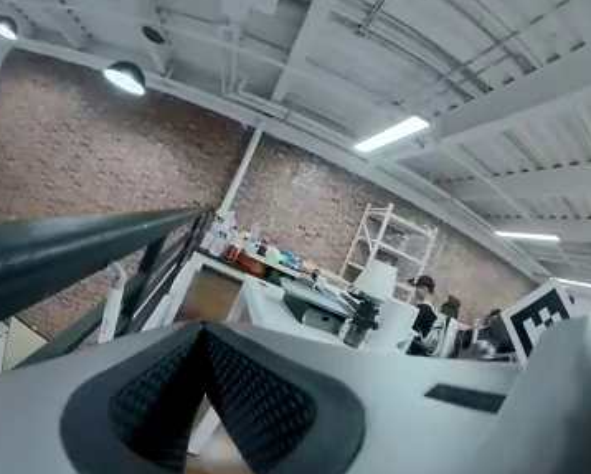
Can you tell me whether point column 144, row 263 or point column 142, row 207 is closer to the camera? Point column 144, row 263.
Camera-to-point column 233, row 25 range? About 1.78 m.
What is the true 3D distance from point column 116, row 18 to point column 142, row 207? About 2.97 m.
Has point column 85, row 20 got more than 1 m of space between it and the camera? Yes.
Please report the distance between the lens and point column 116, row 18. About 2.03 m.
